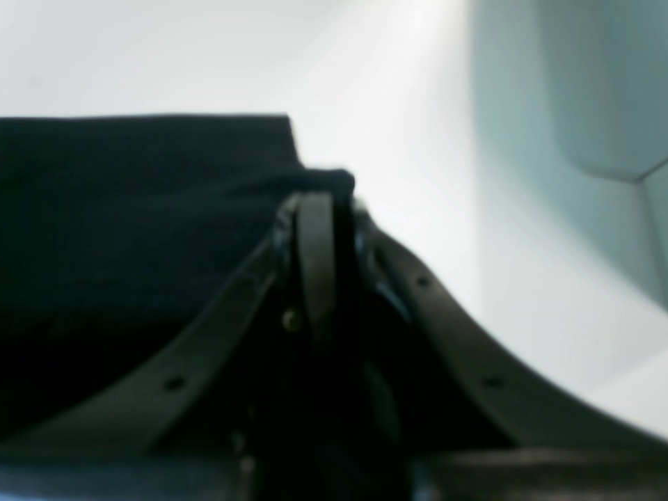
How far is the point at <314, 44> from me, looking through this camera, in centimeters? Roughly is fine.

28 cm

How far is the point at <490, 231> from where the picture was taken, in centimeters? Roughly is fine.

24 cm

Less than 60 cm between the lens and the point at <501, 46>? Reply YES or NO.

YES

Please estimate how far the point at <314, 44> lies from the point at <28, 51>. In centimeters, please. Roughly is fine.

19 cm

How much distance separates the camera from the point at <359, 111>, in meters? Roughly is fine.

0.26 m

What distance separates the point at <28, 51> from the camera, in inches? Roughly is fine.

9 in

